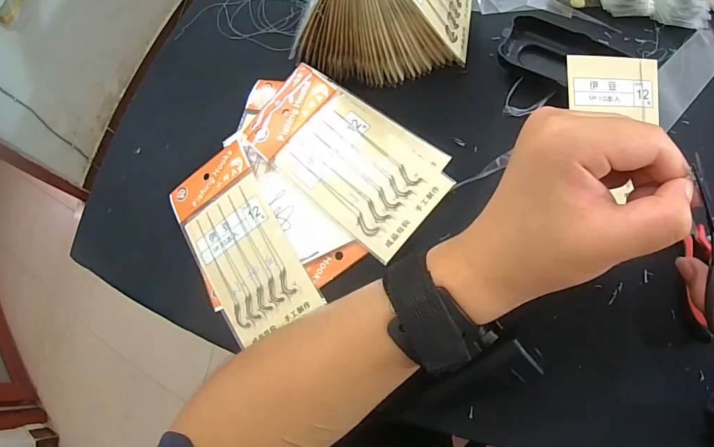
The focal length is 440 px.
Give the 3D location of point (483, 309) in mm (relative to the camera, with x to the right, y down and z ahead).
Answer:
(59, 41, 197)

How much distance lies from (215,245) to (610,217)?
255mm

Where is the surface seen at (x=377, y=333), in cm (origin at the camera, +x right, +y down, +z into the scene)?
(0.9, 5.2, 20.6)

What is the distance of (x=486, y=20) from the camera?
1.046ft

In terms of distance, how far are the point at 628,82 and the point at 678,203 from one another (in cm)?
15.4

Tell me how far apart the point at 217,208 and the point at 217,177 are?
23mm

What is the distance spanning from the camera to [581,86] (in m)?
0.260

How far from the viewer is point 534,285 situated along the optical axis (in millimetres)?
183

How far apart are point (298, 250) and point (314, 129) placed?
8.4 centimetres

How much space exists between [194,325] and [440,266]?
200 mm

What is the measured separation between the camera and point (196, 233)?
12.20 inches

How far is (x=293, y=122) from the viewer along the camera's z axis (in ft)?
1.017

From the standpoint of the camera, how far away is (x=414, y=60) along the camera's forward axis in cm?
30.5

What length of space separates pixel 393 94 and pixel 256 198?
0.125 meters

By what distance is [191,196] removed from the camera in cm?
31.6

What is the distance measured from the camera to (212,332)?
0.978 ft

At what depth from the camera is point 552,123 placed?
0.162m

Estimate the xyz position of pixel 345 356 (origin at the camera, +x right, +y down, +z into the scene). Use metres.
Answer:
(-0.008, 0.065, 0.209)
